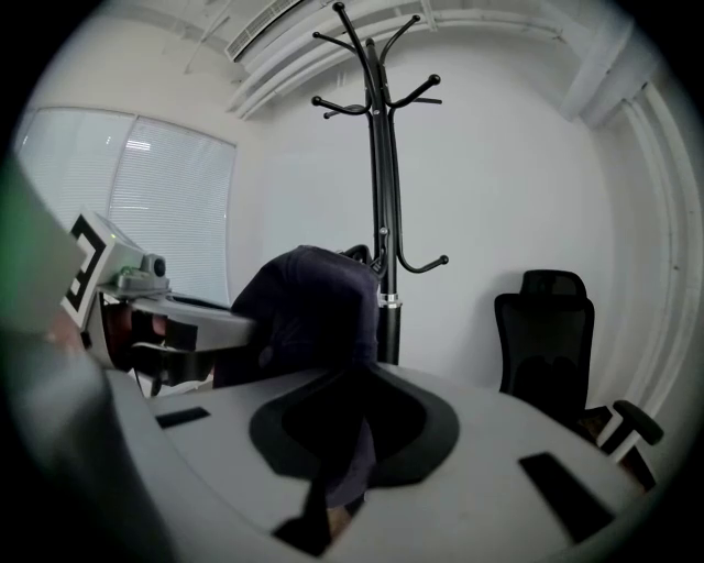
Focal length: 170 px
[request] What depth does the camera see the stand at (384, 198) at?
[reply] 263 millimetres.
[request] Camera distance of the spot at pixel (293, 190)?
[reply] 1220 millimetres.
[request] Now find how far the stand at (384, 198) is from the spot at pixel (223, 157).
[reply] 1994 millimetres.
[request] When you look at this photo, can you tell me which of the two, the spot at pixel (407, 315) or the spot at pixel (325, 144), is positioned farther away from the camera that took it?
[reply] The spot at pixel (325, 144).
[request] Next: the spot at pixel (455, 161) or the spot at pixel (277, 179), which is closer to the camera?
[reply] The spot at pixel (455, 161).
